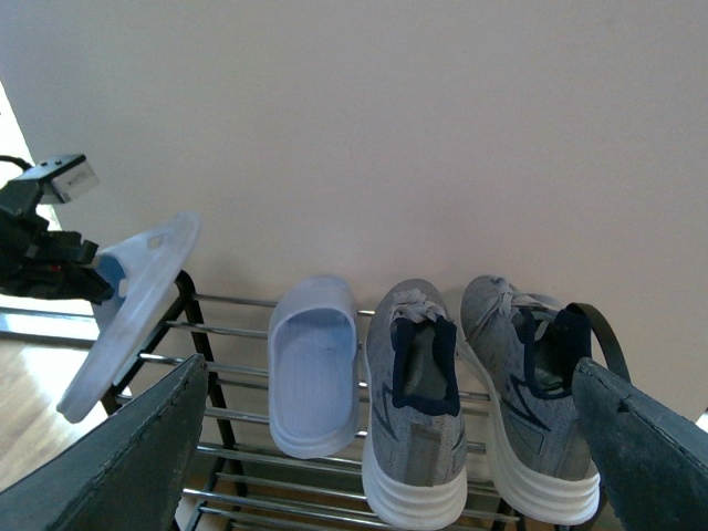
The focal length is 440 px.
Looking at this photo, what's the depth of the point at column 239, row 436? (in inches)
29.6 in from the camera.
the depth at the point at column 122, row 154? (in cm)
Around 49.8 cm.
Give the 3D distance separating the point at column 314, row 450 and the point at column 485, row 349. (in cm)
About 15.8 cm, straight-line.
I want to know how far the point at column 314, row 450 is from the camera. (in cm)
The camera is 34.1 cm from the point at column 314, row 450.
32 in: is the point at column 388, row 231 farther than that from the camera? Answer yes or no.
no
